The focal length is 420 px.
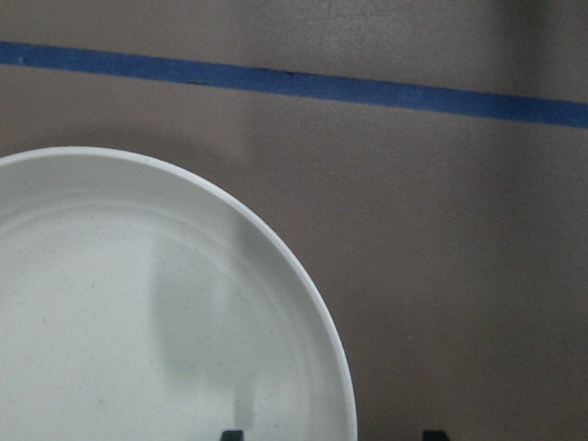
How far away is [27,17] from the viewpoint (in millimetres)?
182

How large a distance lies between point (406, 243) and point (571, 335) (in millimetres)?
75

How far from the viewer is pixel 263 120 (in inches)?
6.95

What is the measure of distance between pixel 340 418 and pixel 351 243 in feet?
0.214

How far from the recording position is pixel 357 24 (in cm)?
17.5

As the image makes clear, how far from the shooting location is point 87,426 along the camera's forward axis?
0.171 m

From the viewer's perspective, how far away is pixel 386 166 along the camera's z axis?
174 millimetres

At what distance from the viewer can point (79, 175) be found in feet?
0.520

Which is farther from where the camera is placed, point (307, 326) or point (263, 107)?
point (263, 107)

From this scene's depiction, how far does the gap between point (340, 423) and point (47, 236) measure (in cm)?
13.4

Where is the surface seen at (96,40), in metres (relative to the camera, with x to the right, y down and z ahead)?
(-0.085, -0.076, 0.181)

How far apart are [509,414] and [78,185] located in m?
0.191

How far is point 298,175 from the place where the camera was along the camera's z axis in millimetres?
176

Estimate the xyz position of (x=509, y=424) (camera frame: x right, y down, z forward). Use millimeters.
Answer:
(86, 82, 170)

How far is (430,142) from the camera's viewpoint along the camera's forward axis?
17.3cm

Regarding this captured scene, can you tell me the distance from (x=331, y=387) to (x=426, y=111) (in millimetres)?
114

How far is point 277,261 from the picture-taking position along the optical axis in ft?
0.510

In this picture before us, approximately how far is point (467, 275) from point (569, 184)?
5.5cm

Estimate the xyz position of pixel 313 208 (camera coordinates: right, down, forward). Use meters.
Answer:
(0.008, -0.005, 0.175)
